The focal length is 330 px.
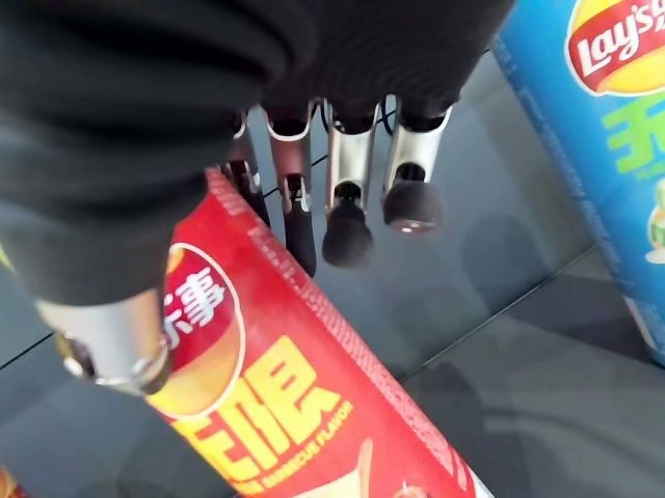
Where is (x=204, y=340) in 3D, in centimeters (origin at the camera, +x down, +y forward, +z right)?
(2.2, 9.7, -3.3)

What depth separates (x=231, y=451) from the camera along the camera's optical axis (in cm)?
10.0

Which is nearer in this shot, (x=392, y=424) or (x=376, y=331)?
(x=392, y=424)

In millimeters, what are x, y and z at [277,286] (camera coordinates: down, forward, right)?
(7, 105, -12)

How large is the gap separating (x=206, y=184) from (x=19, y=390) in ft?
1.267

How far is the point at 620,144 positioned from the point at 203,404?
197 mm

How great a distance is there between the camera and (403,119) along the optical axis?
0.114 m

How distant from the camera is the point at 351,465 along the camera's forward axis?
0.329 feet

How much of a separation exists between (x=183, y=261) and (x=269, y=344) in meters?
0.035

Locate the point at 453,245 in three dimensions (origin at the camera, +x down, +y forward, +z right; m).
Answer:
(-0.020, 0.329, 0.137)

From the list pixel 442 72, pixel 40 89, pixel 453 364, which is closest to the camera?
pixel 40 89

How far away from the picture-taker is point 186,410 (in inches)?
3.88

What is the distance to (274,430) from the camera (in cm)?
9.9

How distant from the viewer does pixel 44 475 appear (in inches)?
12.37

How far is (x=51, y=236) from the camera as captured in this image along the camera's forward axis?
4.6cm

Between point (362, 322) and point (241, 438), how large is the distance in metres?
0.235

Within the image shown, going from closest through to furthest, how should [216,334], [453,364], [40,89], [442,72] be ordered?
[40,89] < [442,72] < [216,334] < [453,364]

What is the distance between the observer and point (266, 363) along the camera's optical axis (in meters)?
0.099

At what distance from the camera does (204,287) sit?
97 mm

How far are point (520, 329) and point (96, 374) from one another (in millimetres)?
302

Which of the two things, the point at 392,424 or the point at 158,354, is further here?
the point at 392,424

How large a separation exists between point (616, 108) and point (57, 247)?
0.198 meters

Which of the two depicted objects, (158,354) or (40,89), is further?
(158,354)
